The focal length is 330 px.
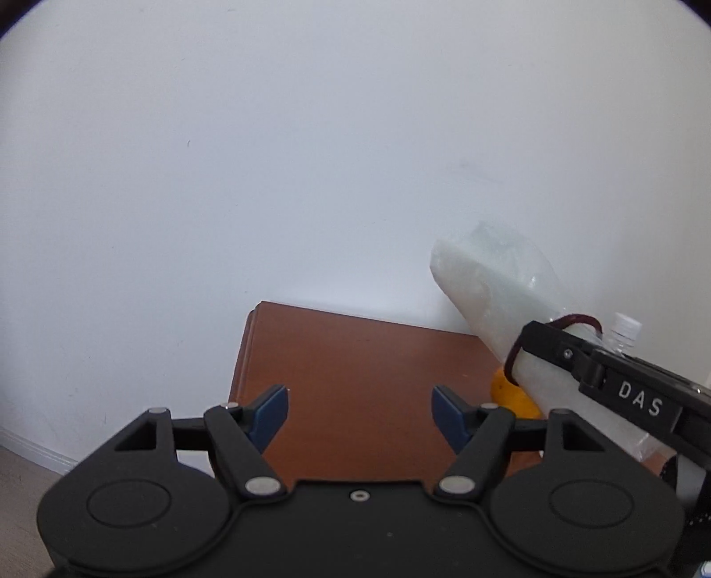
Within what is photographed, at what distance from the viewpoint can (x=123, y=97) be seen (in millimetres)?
292

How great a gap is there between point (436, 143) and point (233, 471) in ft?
1.53

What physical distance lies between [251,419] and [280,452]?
0.11m

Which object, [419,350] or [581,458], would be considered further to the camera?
[419,350]

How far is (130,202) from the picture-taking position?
349 mm

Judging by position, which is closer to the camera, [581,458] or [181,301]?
[581,458]

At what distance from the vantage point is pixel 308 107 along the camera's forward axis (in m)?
0.37

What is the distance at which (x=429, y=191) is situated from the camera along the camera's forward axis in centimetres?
44.3

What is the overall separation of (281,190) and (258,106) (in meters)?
0.12

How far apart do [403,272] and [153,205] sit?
14.31 inches

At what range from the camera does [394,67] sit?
14.46 inches

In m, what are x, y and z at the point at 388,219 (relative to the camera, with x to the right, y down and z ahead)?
(0.036, -0.120, 0.444)

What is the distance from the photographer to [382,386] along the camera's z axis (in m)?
0.31

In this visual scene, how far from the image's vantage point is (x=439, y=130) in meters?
0.41

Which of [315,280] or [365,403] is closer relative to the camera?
[365,403]

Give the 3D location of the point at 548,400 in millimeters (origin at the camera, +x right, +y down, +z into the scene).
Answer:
(118, 59, 180)

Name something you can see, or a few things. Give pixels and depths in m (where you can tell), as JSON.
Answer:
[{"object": "orange", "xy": [515, 398]}, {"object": "bag", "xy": [493, 293]}, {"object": "brown wooden table", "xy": [355, 369], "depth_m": 0.328}, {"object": "white wall", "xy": [311, 178], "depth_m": 0.401}]

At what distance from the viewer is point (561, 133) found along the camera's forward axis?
17.74 inches
